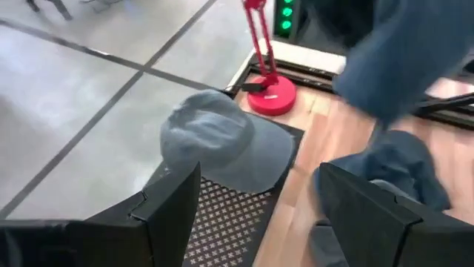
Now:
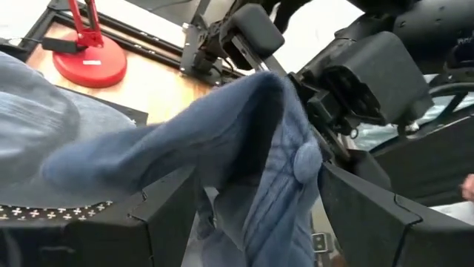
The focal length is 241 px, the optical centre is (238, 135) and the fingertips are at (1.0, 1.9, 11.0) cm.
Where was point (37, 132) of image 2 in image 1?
[230, 136]
